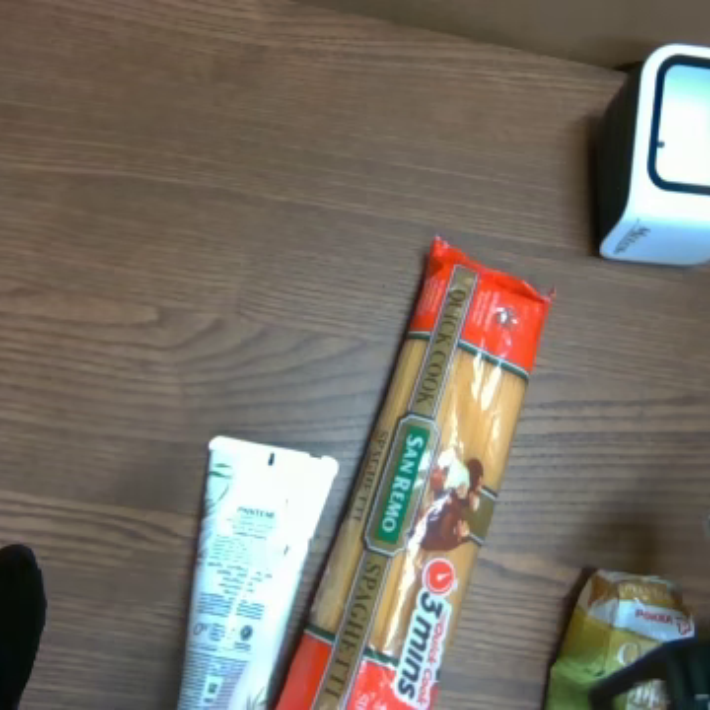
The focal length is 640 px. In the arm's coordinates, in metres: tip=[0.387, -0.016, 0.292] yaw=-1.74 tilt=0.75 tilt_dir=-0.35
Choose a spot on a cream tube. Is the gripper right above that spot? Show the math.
Cream tube: pixel (269, 484)
Going straight down, the gripper lands at: (288, 550)
Error right in the image ≈ -0.011 m
Error up in the image ≈ 0.037 m
Image right, in the arm's axes = (cos(yaw), sin(yaw)) = (cos(-1.74), sin(-1.74)) = (-0.168, -0.986)
Image up, in the arm's axes = (-sin(yaw), cos(yaw)) = (0.986, -0.168)
Move = error right × image right + error up × image up = -0.011 × (-0.168, -0.986) + 0.037 × (0.986, -0.168) = (0.038, 0.005) m
New position = tip + move = (0.387, -0.016) + (0.038, 0.005) = (0.425, -0.011) m
Distance to move = √(0.038² + 0.005²) = 0.038 m
Lined up (within 0.02 m)? 0.038 ≥ 0.02, so no
